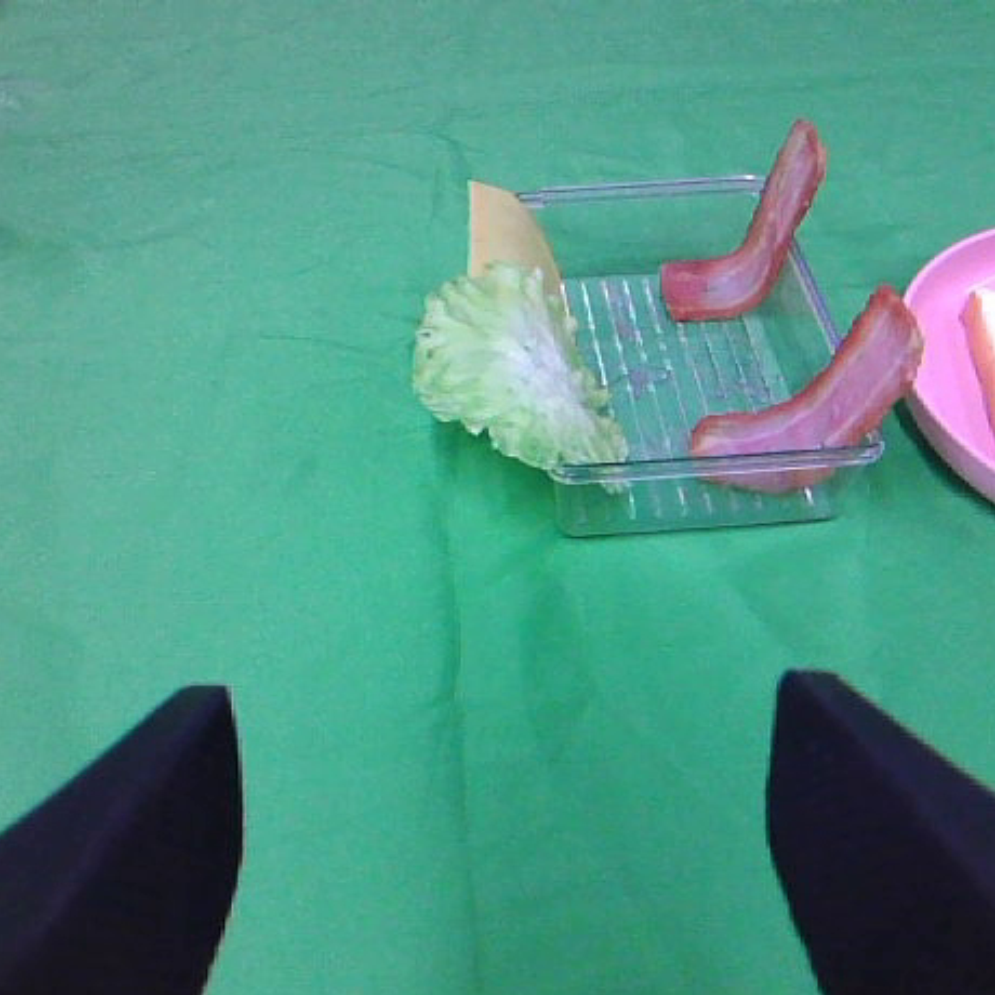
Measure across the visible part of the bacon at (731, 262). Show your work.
Physical span ≈ 10.1 cm
Edges: (680, 318), (825, 161)
Span in the image = √((825 - 680)² + (318 - 161)²) = 214 px
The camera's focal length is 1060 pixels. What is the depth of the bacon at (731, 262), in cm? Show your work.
Depth = focal length · physical span / span in the image = 1060 · 10.1 / 214 = 50.0 cm
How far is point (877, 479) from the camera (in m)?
0.470
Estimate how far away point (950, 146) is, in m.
0.645
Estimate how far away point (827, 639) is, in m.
0.416
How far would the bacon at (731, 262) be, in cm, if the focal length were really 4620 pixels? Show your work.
Depth = focal length · physical span / span in the image = 4620 · 10.1 / 214 = 218.0 cm
